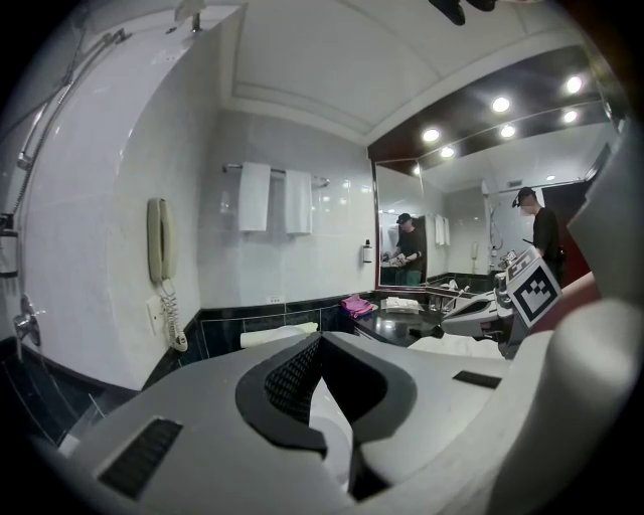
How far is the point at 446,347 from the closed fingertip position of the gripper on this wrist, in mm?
700

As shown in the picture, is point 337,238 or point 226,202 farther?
point 337,238

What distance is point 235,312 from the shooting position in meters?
0.726

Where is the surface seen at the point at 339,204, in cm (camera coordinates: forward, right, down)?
(99.4, 12.8, -34.9)

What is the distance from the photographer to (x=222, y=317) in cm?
69.6

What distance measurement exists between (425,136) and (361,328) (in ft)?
4.381

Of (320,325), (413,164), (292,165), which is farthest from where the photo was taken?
(413,164)

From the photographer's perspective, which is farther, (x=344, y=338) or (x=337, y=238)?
(x=337, y=238)

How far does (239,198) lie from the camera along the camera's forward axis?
657 mm

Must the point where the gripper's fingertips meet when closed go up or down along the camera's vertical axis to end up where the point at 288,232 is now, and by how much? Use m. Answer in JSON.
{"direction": "up", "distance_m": 0.174}

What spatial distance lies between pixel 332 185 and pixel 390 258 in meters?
0.700

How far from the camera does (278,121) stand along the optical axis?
2.595ft

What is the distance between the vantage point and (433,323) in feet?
2.263

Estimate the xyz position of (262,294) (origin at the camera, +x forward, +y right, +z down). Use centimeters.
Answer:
(78.7, -31.8, 20.8)

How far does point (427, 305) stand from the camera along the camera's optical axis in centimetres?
94.7

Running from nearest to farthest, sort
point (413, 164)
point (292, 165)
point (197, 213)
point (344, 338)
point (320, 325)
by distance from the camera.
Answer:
point (344, 338)
point (197, 213)
point (292, 165)
point (320, 325)
point (413, 164)

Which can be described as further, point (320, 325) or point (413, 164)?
point (413, 164)

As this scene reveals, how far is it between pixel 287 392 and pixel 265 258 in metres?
0.782

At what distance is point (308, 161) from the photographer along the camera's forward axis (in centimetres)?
89.1

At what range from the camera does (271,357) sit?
7.1 cm

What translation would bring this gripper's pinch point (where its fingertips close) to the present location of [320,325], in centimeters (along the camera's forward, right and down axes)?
(83.6, -0.9, 40.1)

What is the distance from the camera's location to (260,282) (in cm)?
78.3

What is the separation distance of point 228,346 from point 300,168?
1.133 meters

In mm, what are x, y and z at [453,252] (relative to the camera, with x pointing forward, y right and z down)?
(1711, 1828, -45)

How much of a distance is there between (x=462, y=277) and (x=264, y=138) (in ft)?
8.538

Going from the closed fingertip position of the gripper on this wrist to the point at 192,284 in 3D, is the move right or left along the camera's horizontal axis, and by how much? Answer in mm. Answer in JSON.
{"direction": "left", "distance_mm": 600}

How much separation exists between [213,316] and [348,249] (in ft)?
2.968
